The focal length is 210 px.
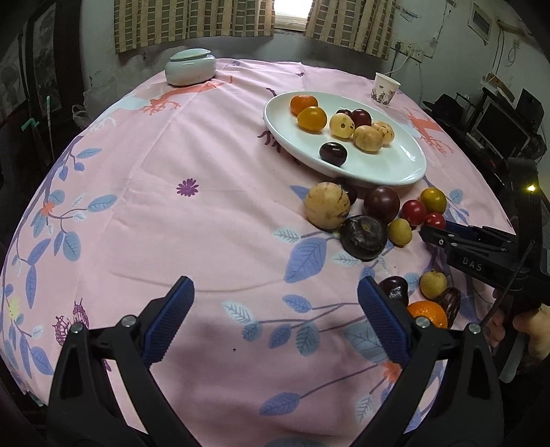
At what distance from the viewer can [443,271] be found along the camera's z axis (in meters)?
0.17

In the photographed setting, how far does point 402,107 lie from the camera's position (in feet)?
1.55

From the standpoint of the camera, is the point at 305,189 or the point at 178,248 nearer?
the point at 178,248

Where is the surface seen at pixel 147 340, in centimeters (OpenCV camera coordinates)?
(-4.8, 4.7, 5.9)

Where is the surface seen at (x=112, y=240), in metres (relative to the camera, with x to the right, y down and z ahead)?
(-0.157, 0.022, 0.160)

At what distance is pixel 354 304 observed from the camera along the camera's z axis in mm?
151

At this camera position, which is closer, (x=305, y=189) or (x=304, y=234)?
(x=304, y=234)

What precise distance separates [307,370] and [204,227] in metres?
0.14

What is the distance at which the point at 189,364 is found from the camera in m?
0.11

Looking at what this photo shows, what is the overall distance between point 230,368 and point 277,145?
258 mm

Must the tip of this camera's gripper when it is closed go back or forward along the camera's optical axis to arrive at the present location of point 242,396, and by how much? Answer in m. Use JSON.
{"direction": "back", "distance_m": 0.031}

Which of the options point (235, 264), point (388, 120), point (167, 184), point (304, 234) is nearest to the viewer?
point (235, 264)

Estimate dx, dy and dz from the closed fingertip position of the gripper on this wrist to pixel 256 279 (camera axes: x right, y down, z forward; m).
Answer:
(-0.014, 0.012, 0.028)

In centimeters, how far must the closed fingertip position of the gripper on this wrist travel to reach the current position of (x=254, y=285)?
3.3

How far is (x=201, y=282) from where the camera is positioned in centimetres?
15.2

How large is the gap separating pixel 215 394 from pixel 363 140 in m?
0.33

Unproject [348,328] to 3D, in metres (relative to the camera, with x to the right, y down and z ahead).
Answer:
(0.056, 0.084, 0.138)

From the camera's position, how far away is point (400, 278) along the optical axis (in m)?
0.15

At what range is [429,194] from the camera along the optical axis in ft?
0.69

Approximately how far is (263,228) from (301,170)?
3.82 inches

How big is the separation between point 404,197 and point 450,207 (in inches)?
3.76

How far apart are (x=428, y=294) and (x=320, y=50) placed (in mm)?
1239

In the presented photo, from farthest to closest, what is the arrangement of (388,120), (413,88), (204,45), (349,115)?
(413,88)
(204,45)
(388,120)
(349,115)

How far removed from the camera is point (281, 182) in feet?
0.75

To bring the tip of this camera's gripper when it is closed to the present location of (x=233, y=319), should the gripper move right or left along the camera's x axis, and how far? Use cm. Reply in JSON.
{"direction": "left", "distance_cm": 3.0}

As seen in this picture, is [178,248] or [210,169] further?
[210,169]

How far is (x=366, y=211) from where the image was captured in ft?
0.66
